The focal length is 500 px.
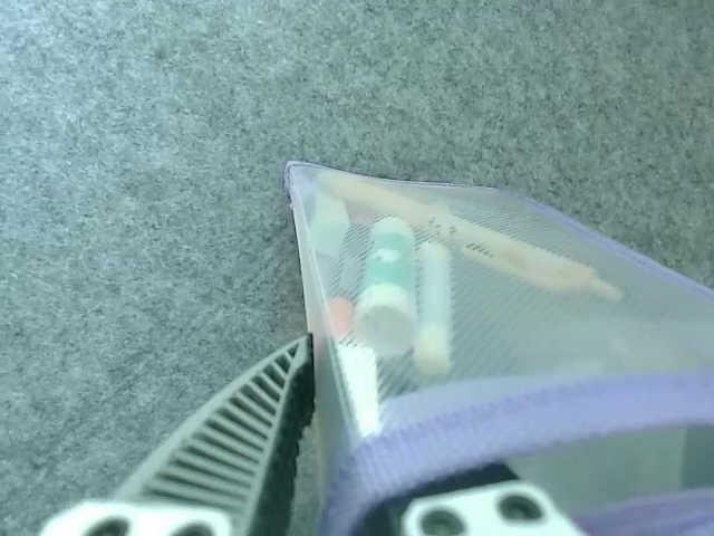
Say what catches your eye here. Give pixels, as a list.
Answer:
- stationery [391, 293]
- pouch [524, 324]

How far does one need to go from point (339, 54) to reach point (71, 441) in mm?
235

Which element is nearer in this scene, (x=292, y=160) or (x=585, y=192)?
(x=292, y=160)

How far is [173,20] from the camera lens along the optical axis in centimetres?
25.3

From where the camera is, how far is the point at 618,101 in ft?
1.08

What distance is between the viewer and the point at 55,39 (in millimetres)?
237

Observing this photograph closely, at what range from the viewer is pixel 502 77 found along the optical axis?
0.998 ft

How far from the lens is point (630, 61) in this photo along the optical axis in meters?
0.33

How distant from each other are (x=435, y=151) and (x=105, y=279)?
18.6 centimetres

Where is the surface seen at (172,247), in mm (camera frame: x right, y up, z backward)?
(-90, 11, -247)

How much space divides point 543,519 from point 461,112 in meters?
0.26

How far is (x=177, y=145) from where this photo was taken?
9.84 inches

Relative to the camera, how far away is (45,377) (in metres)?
0.23

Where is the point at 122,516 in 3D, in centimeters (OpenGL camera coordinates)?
(-3.3, -3.5, -7.1)

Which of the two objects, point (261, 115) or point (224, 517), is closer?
point (224, 517)

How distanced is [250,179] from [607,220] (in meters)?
0.22

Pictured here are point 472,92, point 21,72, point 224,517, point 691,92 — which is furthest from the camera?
point 691,92

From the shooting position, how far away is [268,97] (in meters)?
0.26
